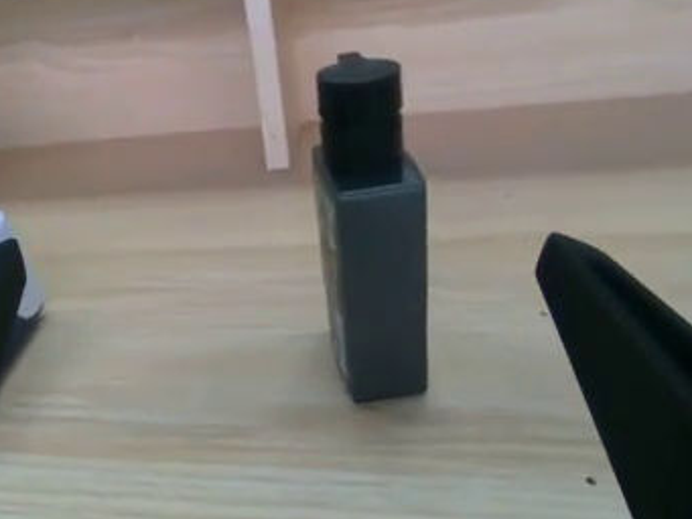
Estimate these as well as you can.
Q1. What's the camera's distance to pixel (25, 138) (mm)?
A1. 622

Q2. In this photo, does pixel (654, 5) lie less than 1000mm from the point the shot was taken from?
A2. yes

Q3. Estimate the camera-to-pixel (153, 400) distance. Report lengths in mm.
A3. 299

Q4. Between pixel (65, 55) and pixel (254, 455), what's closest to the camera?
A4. pixel (254, 455)

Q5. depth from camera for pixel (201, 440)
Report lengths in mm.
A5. 275

